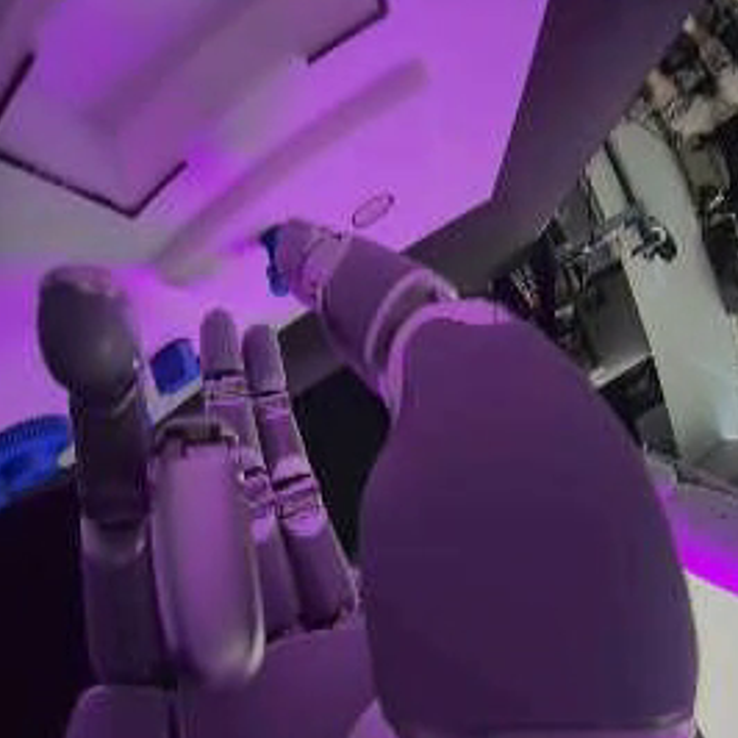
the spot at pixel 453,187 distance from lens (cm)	21
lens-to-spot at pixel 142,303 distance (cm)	14
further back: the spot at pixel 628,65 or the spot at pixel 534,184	spot at pixel 534,184
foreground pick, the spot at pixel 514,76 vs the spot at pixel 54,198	spot at pixel 54,198
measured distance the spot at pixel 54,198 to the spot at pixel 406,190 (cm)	15
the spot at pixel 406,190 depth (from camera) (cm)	18
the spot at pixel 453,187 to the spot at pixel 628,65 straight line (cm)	12
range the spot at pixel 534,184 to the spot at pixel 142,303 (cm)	29
